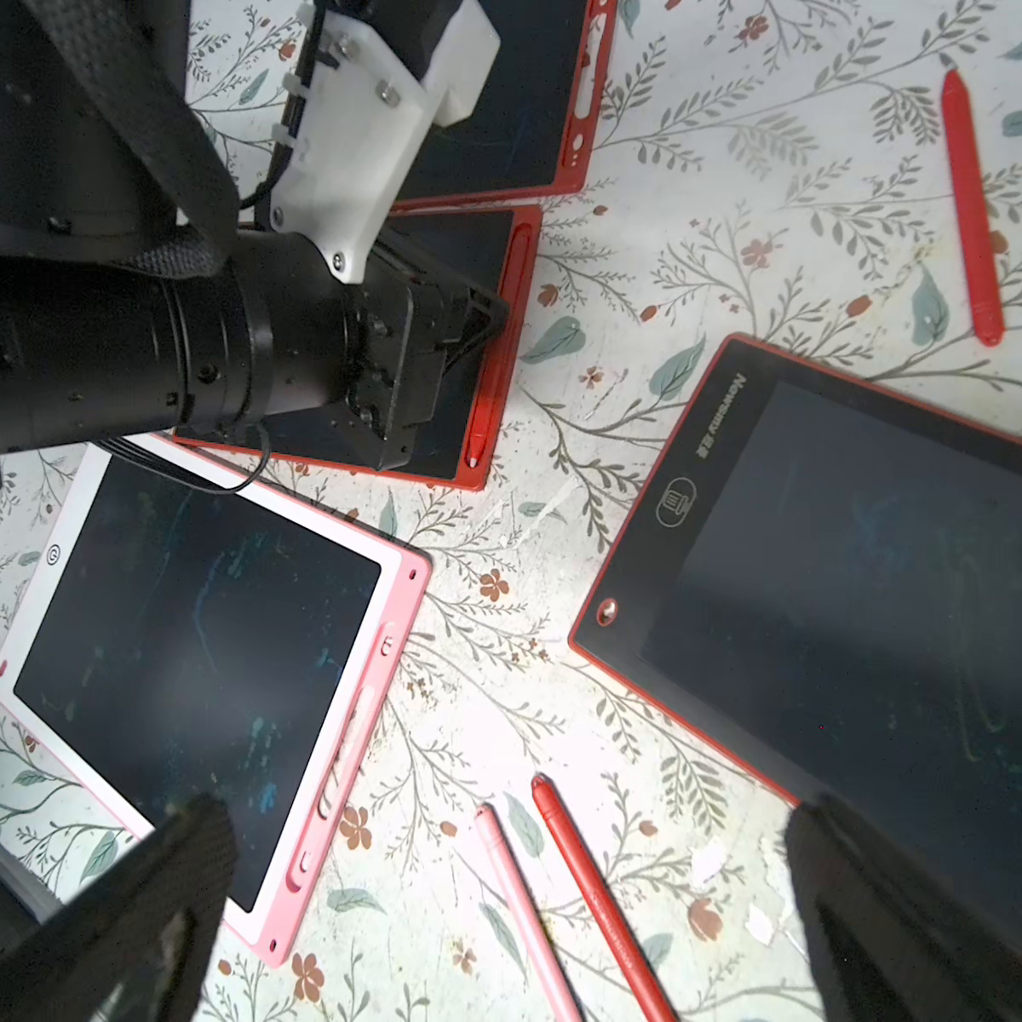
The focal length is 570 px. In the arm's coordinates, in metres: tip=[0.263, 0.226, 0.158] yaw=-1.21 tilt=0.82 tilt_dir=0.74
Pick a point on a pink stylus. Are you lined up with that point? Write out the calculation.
Pink stylus: at (525, 913)
Where the gripper would land, going straight down: (656, 745)
Gap right in the image ≈ -0.054 m
Gap up in the image ≈ -0.060 m
Image right, in the arm's axes = (cos(yaw), sin(yaw)) = (cos(-1.21), sin(-1.21)) = (0.353, -0.936)
Image up, in the arm's axes = (-sin(yaw), cos(yaw)) = (0.936, 0.353)
Move = gap right × image right + gap up × image up = -0.054 × (0.353, -0.936) + (-0.060) × (0.936, 0.353) = (-0.075, 0.029) m
Goal = tip + move = (0.263, 0.226) + (-0.075, 0.029) = (0.188, 0.255) m
Distance to move = √((-0.075)² + 0.029²) = 0.080 m
Lined up (within 0.02 m)? 0.080 ≥ 0.02, so no
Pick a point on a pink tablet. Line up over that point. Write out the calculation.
Pink tablet: at (385, 636)
Where the gripper would land, going straight down: (656, 745)
Gap right in the image ≈ -0.126 m
Gap up in the image ≈ 0.041 m
Image right, in the arm's axes = (cos(yaw), sin(yaw)) = (cos(-1.21), sin(-1.21)) = (0.353, -0.936)
Image up, in the arm's axes = (-sin(yaw), cos(yaw)) = (0.936, 0.353)
Move = gap right × image right + gap up × image up = -0.126 × (0.353, -0.936) + 0.041 × (0.936, 0.353) = (-0.006, 0.132) m
Goal = tip + move = (0.263, 0.226) + (-0.006, 0.132) = (0.257, 0.358) m
Distance to move = √((-0.006)² + 0.132²) = 0.132 m
Lined up before moving (within 0.02 m)? 0.132 ≥ 0.02, so no
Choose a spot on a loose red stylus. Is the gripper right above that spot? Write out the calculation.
Loose red stylus: at (598, 892)
Where the gripper would land, going straight down: (656, 745)
Gap right in the image ≈ -0.024 m
Gap up in the image ≈ -0.050 m
Image right, in the arm's axes = (cos(yaw), sin(yaw)) = (cos(-1.21), sin(-1.21)) = (0.353, -0.936)
Image up, in the arm's axes = (-sin(yaw), cos(yaw)) = (0.936, 0.353)
Move = gap right × image right + gap up × image up = -0.024 × (0.353, -0.936) + (-0.050) × (0.936, 0.353) = (-0.055, 0.005) m
Goal = tip + move = (0.263, 0.226) + (-0.055, 0.005) = (0.208, 0.231) m
Distance to move = √((-0.055)² + 0.005²) = 0.055 m
Lined up (within 0.02 m)? 0.055 ≥ 0.02, so no
